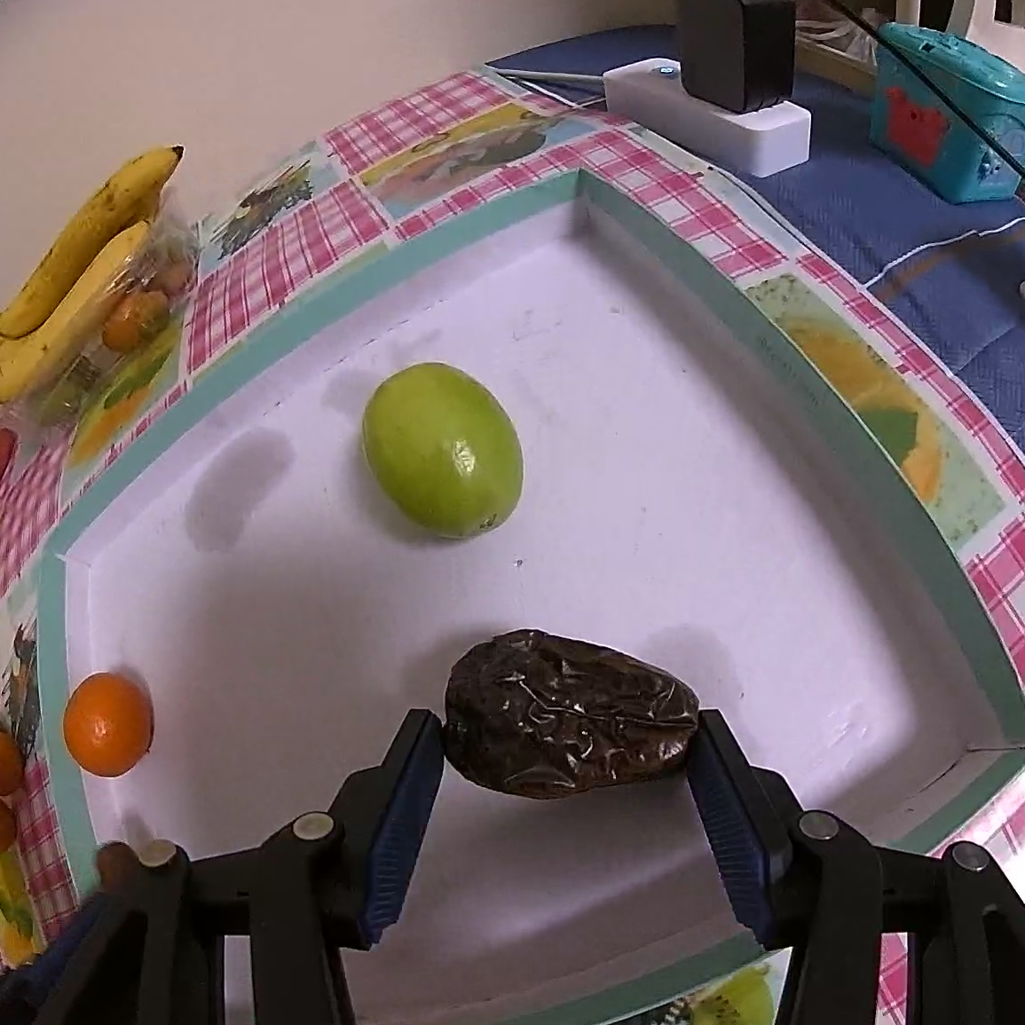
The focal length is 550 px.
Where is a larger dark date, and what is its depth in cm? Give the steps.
Pixel: (571, 714)
Endpoints: (444, 694), (687, 750)
Size in the image = √((687 − 444)² + (750 − 694)²) = 249 px
True size ≈ 5.2 cm
Depth = focal length × true size ÷ size in the image = 550 × 5.2 ÷ 249 = 11.5 cm
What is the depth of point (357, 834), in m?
0.07
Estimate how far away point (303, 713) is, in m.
0.15
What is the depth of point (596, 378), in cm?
16.2
